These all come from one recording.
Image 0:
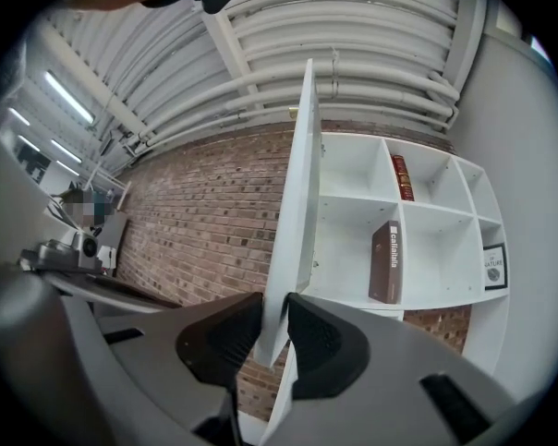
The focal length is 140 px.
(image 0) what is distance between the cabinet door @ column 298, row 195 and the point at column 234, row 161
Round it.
111 cm
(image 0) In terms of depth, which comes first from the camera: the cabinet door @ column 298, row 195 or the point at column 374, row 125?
the cabinet door @ column 298, row 195
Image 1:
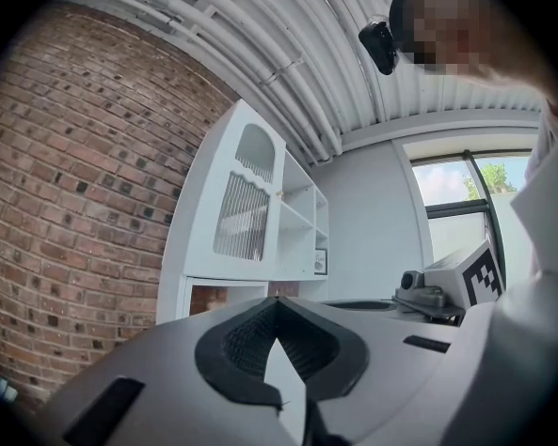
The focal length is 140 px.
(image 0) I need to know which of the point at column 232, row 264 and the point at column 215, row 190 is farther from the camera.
the point at column 215, row 190
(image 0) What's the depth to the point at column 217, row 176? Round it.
105 cm
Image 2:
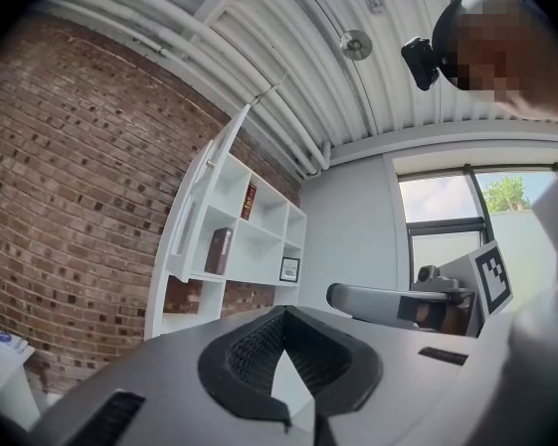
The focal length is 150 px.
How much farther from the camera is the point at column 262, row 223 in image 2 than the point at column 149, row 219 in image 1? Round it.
82 cm
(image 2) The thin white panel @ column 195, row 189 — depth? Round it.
60 cm
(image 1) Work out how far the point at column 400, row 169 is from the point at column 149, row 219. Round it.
196 cm
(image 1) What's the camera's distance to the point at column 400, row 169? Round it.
116 cm
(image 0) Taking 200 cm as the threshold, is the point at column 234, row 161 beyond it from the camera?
no
